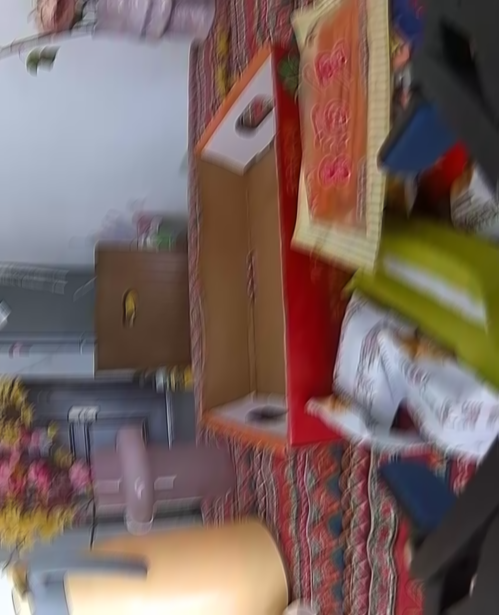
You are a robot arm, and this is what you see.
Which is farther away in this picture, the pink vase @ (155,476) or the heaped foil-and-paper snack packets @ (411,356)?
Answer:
The pink vase.
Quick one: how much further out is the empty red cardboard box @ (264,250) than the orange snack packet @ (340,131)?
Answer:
by 27.2 cm
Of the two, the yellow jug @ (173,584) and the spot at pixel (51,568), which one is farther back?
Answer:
The yellow jug @ (173,584) is deeper.
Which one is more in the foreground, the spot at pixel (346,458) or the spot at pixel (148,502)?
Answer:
I'd say the spot at pixel (346,458).
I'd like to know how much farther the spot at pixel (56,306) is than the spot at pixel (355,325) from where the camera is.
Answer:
The spot at pixel (56,306) is farther by 275.5 cm.
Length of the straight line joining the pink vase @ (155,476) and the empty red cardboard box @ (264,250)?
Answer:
Around 33.2 cm, point to point.
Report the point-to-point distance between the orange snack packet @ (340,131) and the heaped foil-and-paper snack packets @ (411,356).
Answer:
The distance is about 12.8 cm.
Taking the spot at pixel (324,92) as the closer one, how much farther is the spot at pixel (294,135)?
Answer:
It's 8.2 cm deeper.
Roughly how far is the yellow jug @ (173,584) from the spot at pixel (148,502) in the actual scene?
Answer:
About 16.1 cm, straight-line.
